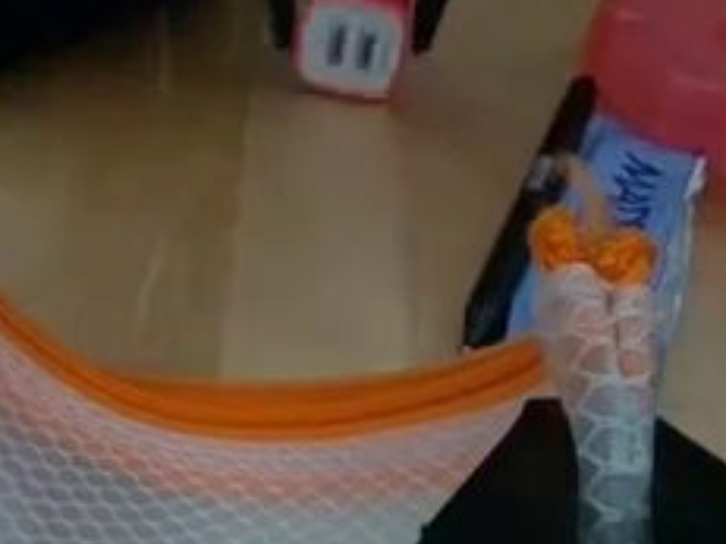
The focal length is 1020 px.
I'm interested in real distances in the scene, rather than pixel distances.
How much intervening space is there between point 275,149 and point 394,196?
3.8 centimetres

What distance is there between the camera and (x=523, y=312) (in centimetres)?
24.3

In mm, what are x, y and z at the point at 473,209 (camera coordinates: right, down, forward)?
(32, -18, 289)

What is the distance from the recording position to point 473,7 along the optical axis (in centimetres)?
38.5

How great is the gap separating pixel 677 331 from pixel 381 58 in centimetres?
12.2

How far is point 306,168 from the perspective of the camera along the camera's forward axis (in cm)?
29.3

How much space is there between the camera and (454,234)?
28.0 centimetres

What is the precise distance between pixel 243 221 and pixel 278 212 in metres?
0.010

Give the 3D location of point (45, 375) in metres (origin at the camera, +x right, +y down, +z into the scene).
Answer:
(-0.058, 0.019, 0.197)

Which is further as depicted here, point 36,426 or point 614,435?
point 36,426

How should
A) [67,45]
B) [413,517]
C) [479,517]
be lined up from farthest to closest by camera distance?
[67,45]
[413,517]
[479,517]

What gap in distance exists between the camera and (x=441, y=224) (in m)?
0.281

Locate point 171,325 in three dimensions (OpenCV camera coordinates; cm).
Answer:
(-4.3, 1.2, 23.8)

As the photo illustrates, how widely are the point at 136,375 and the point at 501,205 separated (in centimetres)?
11.9

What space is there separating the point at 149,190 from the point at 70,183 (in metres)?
0.019

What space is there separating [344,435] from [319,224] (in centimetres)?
9.1

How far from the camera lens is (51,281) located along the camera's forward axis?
9.60 inches

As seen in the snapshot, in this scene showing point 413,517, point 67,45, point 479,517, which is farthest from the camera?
point 67,45

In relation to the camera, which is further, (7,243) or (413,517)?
(7,243)

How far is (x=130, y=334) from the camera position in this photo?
0.768ft

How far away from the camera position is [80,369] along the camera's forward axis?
0.663 ft

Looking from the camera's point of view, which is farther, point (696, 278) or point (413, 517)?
point (696, 278)

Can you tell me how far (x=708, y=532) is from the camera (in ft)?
0.228
